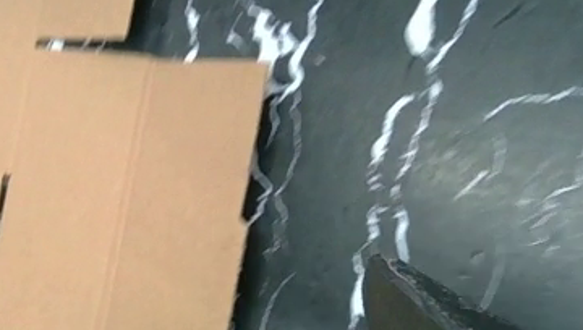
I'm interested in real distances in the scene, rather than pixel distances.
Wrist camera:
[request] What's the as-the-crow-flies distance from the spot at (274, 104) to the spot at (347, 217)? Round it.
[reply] roughly 5 centimeters
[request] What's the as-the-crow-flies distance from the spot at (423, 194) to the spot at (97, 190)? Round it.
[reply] roughly 13 centimeters
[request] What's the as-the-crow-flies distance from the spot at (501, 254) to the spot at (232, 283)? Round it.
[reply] roughly 9 centimeters
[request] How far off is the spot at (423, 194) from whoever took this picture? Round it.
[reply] roughly 25 centimeters
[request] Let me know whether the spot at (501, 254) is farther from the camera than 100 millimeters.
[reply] yes
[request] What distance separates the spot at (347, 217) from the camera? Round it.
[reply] roughly 26 centimeters
